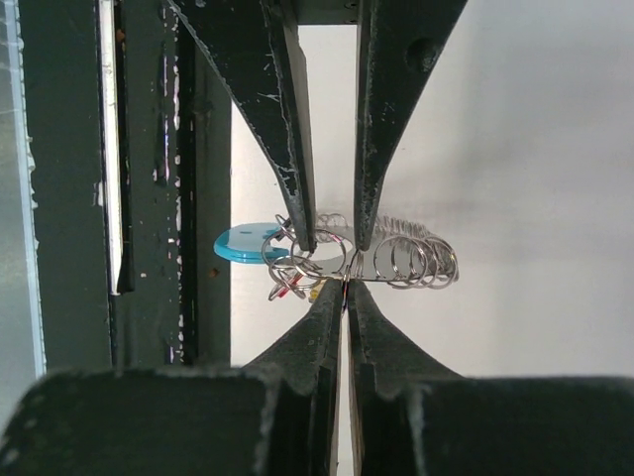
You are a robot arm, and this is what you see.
Looking at this photo, what's the depth of point (23,77)? Answer in a sentence.
It's roughly 340 mm from the lens.
Estimate, in the real 3D scene, the distance from point (625,273) to point (23,77). Tell me briefly.
Around 500 mm.
Camera-to-point (116,83) range? Tell me briefly.
About 336 mm.
What's the length of the vector from point (566,126) to point (70,329)? Answer in a sentence.
I get 435 mm.
For this image, determine the depth of point (625,273). Answer in a sentence.
It's 328 mm away.
Which object has the greater depth, point (153,344) or point (566,126)? Answer in a sentence.
I think point (153,344).
Measure the straight-line distance from point (116,83) to point (153,344). Tell me briefly.
Straight line: 211 mm.
